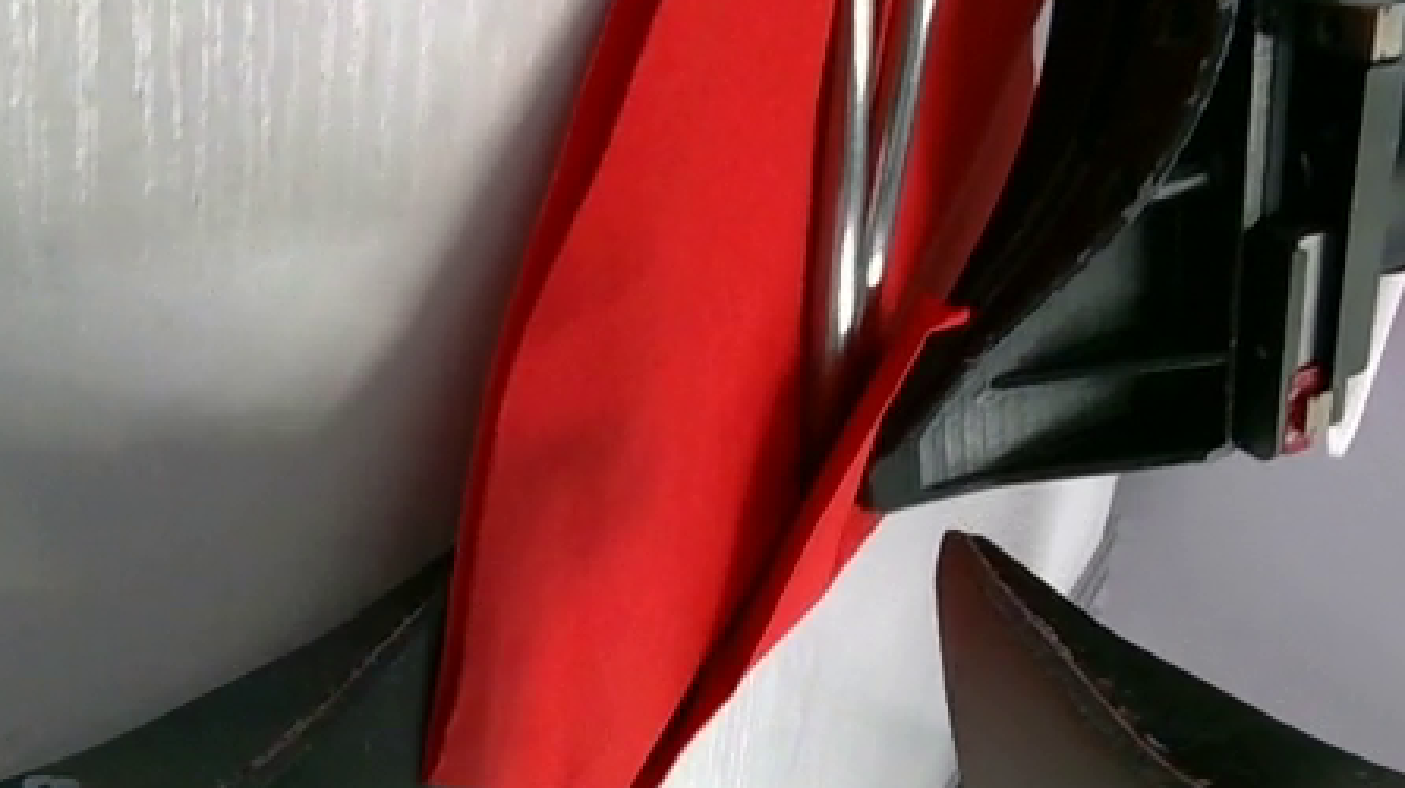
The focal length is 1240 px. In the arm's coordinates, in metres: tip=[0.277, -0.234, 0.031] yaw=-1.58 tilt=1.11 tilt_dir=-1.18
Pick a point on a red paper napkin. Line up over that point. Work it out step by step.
Red paper napkin: pixel (650, 534)
Where the gripper would land: (580, 516)
Gap right in the picture: about 0.016 m
Gap up in the picture: about -0.013 m
Picture right, in the arm's axes = (cos(yaw), sin(yaw)) = (cos(-1.58), sin(-1.58)) = (-0.009, -1.000)
Picture up, in the arm's axes = (-sin(yaw), cos(yaw)) = (1.000, -0.009)
Move = gap right * picture right + gap up * picture up = 0.016 * (-0.009, -1.000) + (-0.013) * (1.000, -0.009) = (-0.013, -0.016) m
Target = tip + move = (0.277, -0.234) + (-0.013, -0.016) = (0.264, -0.250) m
Distance to move = sqrt((-0.013)^2 + (-0.016)^2) = 0.021 m
Lined up before the move (within 0.02 m)? 0.021 >= 0.02, so no
